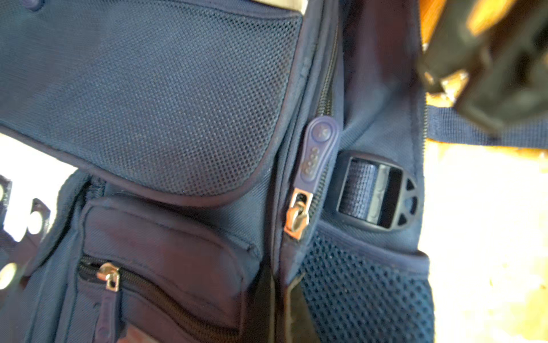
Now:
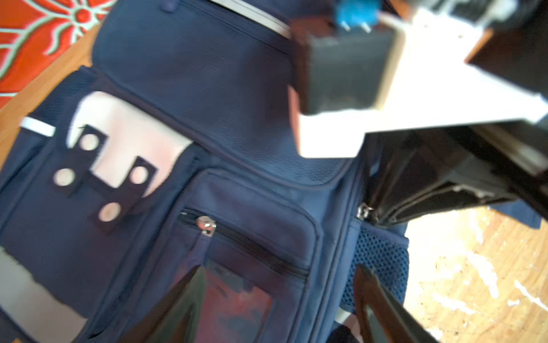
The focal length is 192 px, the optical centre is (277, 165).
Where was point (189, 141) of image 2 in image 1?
[72, 166]
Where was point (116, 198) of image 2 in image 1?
[15, 256]
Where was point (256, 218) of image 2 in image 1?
[160, 258]
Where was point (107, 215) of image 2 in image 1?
[8, 279]
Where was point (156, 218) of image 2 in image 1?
[56, 275]
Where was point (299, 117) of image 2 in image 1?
moved
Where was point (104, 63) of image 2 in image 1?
out of view
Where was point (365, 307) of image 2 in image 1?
on the gripper
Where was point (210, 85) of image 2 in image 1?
[79, 84]
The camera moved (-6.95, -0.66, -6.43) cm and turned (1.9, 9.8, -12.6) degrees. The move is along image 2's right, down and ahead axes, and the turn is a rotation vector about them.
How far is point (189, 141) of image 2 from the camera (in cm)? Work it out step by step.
Same point in image 1: (72, 166)
Lens distortion: small
Corrected for the turn = (72, 166) rotated by (-1.9, -9.8, 12.6) degrees = (-8, 114)
Parallax in x = -8 − 189 = -197 px
Pixels from centre = -8 − 277 = -285 px
Depth = (focal length × move right − pixels from centre × move ahead) ÷ parallax = (192 × (-6.95) − (-285) × (-6.43)) ÷ (-197) = (-1334.4 − 1832.55) ÷ (-197) = -3166.95 ÷ (-197) = 16.1 cm
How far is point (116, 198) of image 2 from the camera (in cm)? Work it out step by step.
Same point in image 1: (15, 256)
Lens distortion: small, but non-square pixels can throw off triangulation
Estimated depth ≈ 16.0 cm
